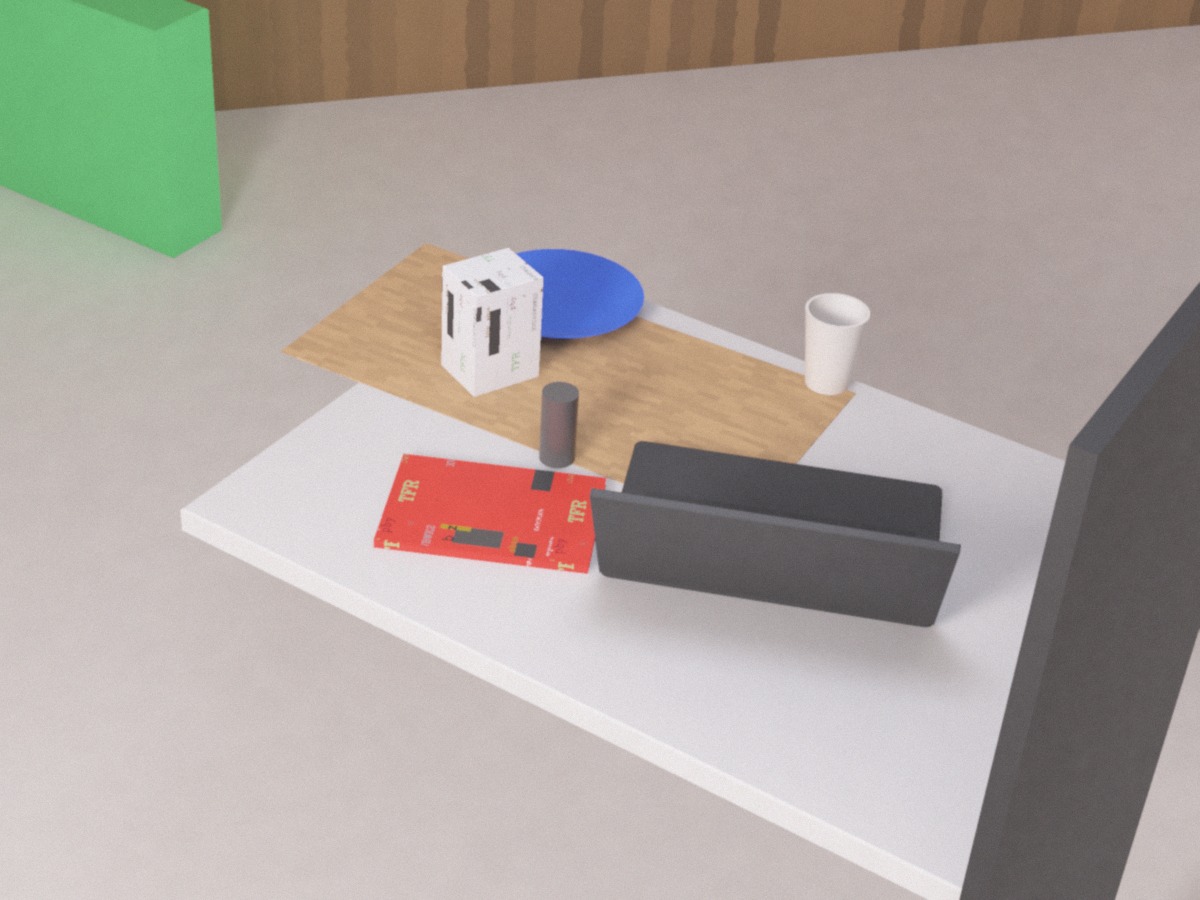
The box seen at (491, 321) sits 202 cm from the camera.
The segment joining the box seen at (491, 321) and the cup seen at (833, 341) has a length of 36 cm.
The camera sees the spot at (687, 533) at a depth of 170 cm.
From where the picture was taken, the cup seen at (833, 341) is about 206 cm away.
